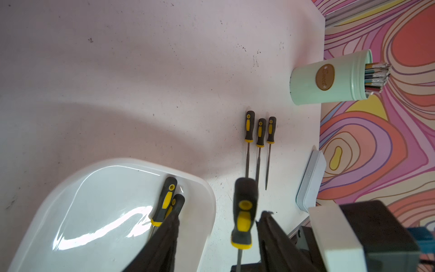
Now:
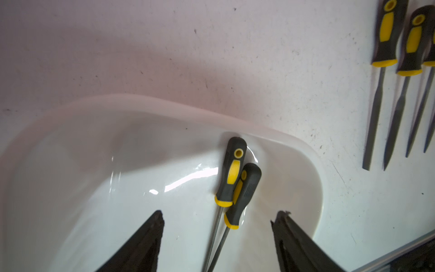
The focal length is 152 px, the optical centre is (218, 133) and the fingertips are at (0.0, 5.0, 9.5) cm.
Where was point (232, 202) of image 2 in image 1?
[163, 221]
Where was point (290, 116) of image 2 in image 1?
[204, 164]
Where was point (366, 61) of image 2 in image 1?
[242, 138]
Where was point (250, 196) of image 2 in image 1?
[176, 215]
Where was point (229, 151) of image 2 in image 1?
[165, 186]
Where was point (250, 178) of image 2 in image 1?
[178, 203]
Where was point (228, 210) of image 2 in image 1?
[160, 229]
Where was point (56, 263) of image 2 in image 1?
out of view
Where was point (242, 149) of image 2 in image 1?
[174, 184]
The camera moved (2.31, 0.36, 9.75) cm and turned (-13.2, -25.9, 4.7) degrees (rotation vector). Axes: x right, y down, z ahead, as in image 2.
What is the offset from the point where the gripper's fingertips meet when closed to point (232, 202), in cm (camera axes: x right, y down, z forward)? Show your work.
Match in image 1: (163, 221)
Lens distortion: small, but non-square pixels can throw off triangulation
Estimated depth ≈ 14.3 cm
Right of the camera ≈ 1.3 cm
Down from the camera ≈ 6.0 cm
Offset = (right, down, depth) - fingertips = (1.3, 6.0, 14.3) - (0.0, 5.0, 9.5) = (1.3, 1.0, 4.8) cm
Between the fingers? no
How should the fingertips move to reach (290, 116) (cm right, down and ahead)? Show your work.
Match in image 1: (204, 164)
Lens distortion: small, but non-square pixels can throw off triangulation
Estimated depth ≈ 15.3 cm
Right of the camera = (x - centre x) · depth / focal length = (290 - 218) · 15.3 / 152 = 7.2 cm
Down from the camera = (y - centre y) · depth / focal length = (116 - 133) · 15.3 / 152 = -1.7 cm
Offset = (right, down, depth) - fingertips = (7.2, -1.7, 15.3) - (0.0, 5.0, 9.5) = (7.2, -6.7, 5.8) cm
Between the fingers? no
